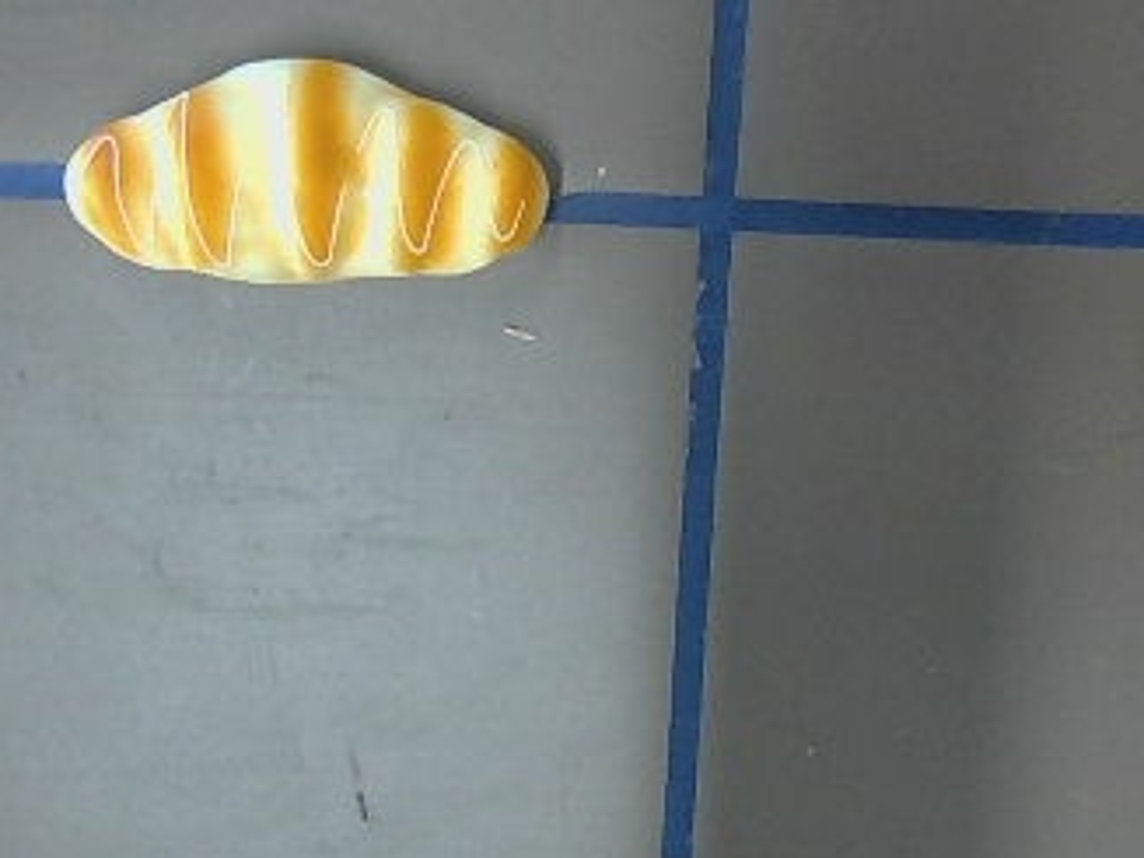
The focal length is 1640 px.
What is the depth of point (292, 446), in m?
0.502
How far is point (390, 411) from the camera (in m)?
0.499
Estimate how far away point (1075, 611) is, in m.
0.512
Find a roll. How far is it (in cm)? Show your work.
Position in the image: (302, 173)
Endpoints: (68, 169), (547, 169)
Size in pixels = 547 - 68 = 479 px
Physical size ~ 13.5 cm
Distance from the camera = focal length * physical size / size in pixels = 1640 * 13.5 / 479 = 46.2 cm
